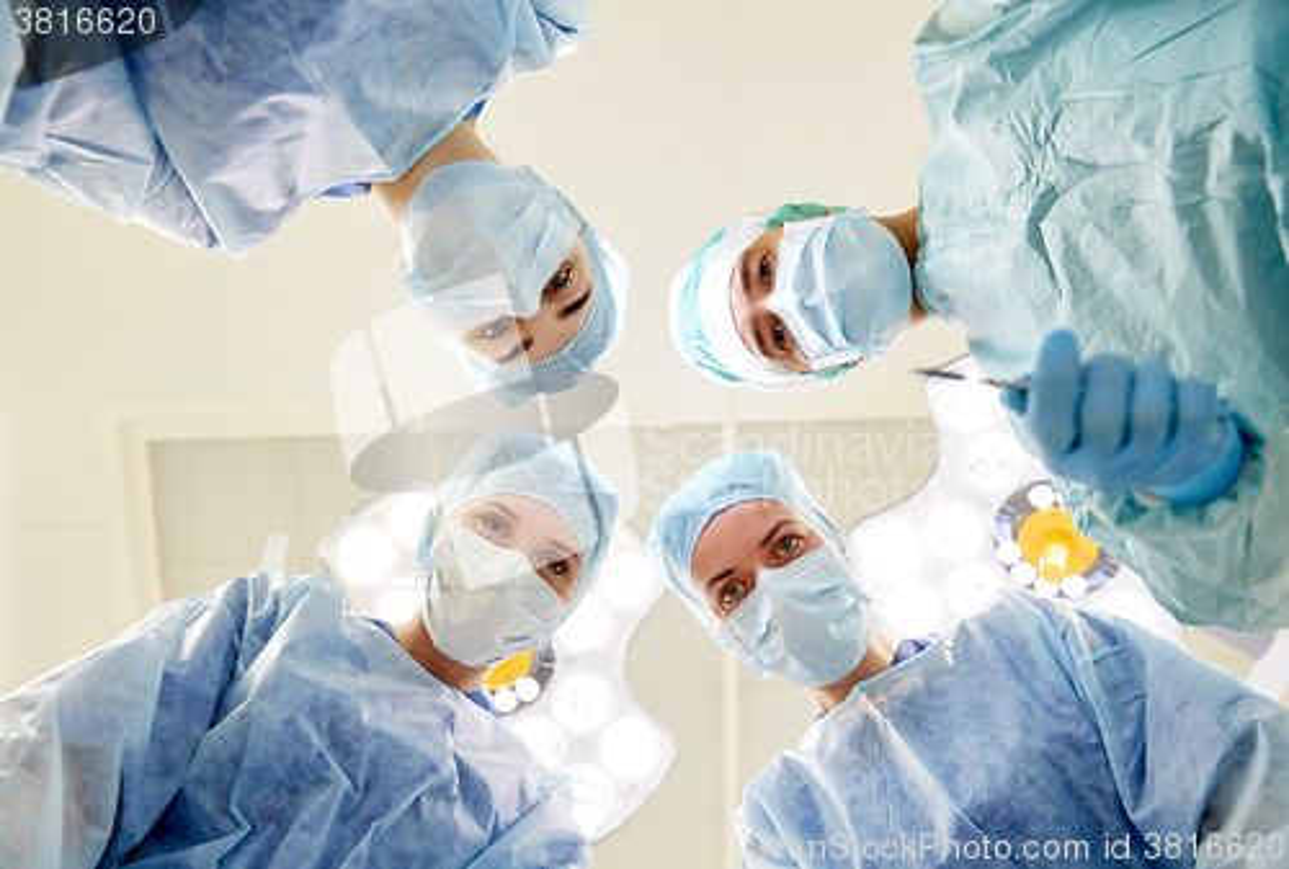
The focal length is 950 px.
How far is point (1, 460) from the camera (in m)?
1.328
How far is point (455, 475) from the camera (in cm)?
84.2
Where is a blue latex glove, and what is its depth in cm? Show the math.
Position in the image: (1127, 426)
Edges: (1009, 390), (1238, 468)
Span in the image = sqrt((1238 - 1009)^2 + (468 - 390)^2) = 242 px
Physical span: about 15.7 cm
Distance = focal length * physical span / span in the image = 950 * 15.7 / 242 = 61.6 cm
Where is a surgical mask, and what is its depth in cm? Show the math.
Position in the image: (841, 287)
Edges: (833, 215), (849, 359)
Span in the image = sqrt((849 - 833)^2 + (359 - 215)^2) = 145 px
Physical span: about 14.9 cm
Distance = focal length * physical span / span in the image = 950 * 14.9 / 145 = 97.6 cm
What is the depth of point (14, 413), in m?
1.311
